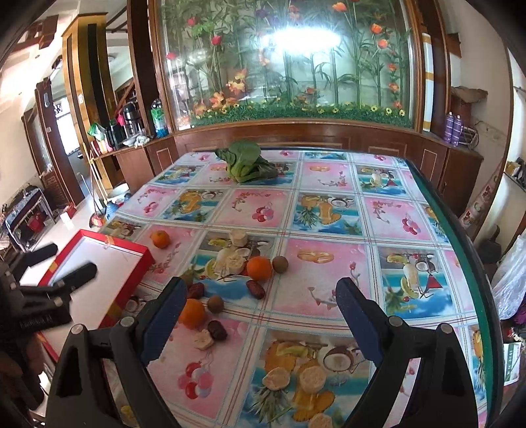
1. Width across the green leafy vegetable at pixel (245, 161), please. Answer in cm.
9.1 centimeters
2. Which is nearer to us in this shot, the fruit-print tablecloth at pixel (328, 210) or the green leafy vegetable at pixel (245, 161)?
the fruit-print tablecloth
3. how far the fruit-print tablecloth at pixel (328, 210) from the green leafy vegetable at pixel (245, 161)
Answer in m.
0.218 meters
